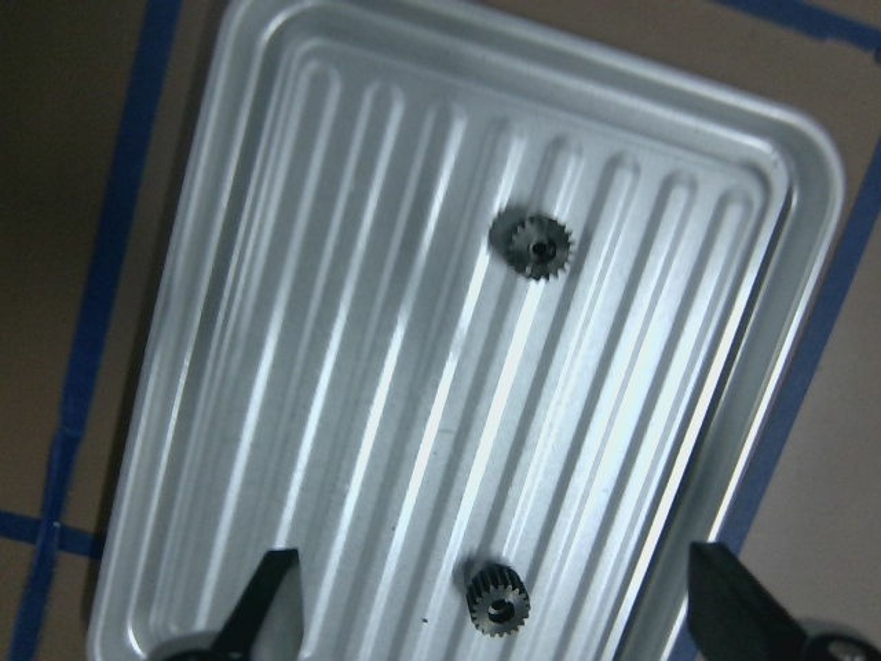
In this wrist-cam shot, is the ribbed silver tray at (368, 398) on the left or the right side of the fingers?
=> Left, that's it.
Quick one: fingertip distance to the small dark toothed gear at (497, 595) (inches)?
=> Around 2.9in to the small dark toothed gear at (497, 595).
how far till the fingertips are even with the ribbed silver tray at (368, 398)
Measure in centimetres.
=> 6.2cm forward.
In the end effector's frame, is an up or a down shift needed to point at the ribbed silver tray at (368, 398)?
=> To aim directly at the ribbed silver tray at (368, 398), the end effector must shift, in its own frame, up.
